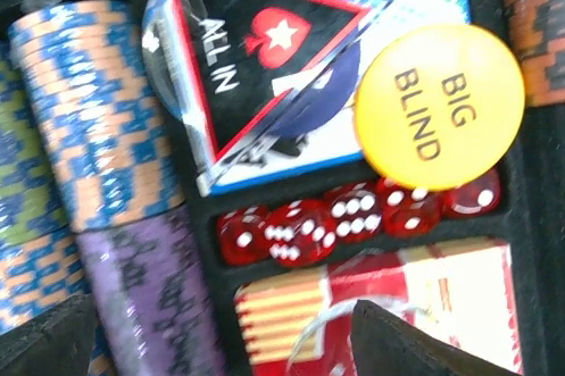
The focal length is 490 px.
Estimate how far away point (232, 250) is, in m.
0.176
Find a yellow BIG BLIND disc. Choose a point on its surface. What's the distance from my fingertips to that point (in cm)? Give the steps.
Where the fingertips would meet: at (219, 310), depth ≈ 14.9 cm
Yellow BIG BLIND disc: at (439, 107), depth ≈ 14.6 cm
Ahead = object depth - fingertip depth = 14.6 - 14.9 = -0.3 cm
Right of the fingertips ≈ 6.6 cm
Down from the fingertips ≈ -6.1 cm
Straight-line distance = sqrt(ahead^2 + right^2 + down^2) = sqrt((-0.3)^2 + 6.6^2 + (-6.1)^2) = 9.0 cm
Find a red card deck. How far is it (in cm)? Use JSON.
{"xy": [437, 305], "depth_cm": 16.0}
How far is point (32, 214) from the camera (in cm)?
16.9
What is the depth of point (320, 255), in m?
0.168
